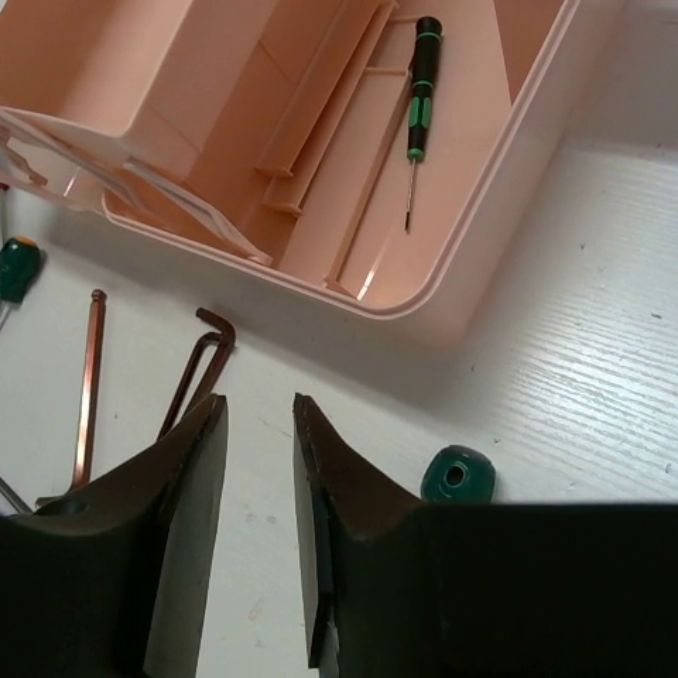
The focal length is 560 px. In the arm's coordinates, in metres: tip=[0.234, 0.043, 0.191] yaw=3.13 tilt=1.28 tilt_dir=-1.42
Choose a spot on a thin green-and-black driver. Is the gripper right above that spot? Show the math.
Thin green-and-black driver: pixel (420, 85)
Going straight down, the gripper lands at: (425, 479)
Offset right in the picture ~ 0.023 m
Offset up in the picture ~ 0.244 m
Picture right, in the arm's axes = (cos(yaw), sin(yaw)) = (cos(3.13), sin(3.13)) = (-1.000, 0.012)
Picture up, in the arm's axes = (-sin(yaw), cos(yaw)) = (-0.012, -1.000)
Move = offset right * picture right + offset up * picture up = 0.023 * (-1.000, 0.012) + 0.244 * (-0.012, -1.000) = (-0.026, -0.244) m
Target = tip + move = (0.234, 0.043) + (-0.026, -0.244) = (0.208, -0.201) m
Length of the move = sqrt((-0.026)**2 + (-0.244)**2) = 0.245 m
Lined up (within 0.02 m)? 0.245 >= 0.02, so no
